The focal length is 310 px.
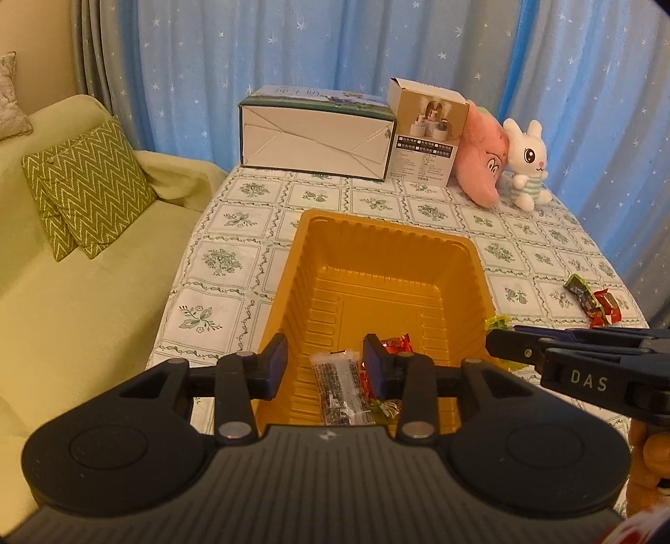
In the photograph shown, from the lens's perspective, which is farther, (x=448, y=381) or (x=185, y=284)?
(x=185, y=284)

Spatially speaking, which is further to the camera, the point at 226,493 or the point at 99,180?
the point at 99,180

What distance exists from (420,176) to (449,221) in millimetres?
132

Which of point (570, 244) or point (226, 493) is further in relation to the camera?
point (570, 244)

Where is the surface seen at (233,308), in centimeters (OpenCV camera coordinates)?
(-10.3, 4.8, 33.2)

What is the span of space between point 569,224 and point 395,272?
522 millimetres

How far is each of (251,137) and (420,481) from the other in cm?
56.5

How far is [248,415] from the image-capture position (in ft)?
0.215

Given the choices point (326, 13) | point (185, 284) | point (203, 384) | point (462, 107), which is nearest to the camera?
point (203, 384)

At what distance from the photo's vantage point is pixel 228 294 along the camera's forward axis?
1.133 ft

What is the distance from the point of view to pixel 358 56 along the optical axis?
0.734 metres

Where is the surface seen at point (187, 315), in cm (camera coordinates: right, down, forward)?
(-15.2, 5.6, 31.5)

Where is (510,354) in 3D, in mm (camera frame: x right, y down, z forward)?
(117, 57, 169)

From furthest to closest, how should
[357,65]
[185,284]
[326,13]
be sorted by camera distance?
1. [357,65]
2. [326,13]
3. [185,284]

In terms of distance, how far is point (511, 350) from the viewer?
6.62 inches

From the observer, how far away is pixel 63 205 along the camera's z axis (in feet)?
2.323

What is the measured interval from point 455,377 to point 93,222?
1070mm

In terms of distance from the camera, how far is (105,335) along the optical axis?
633mm

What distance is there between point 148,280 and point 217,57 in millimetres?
720

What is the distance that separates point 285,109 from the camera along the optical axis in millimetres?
487

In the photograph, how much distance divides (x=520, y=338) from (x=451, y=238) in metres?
0.216

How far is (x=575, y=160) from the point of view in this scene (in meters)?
0.687

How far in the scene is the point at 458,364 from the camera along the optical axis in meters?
0.292
